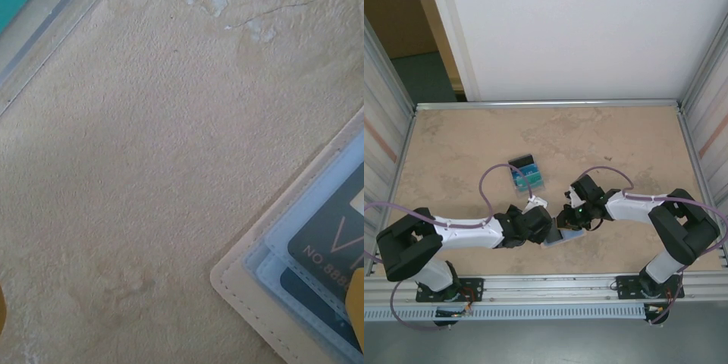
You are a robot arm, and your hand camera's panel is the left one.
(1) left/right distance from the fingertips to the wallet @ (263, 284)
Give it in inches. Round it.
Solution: right: 1 in
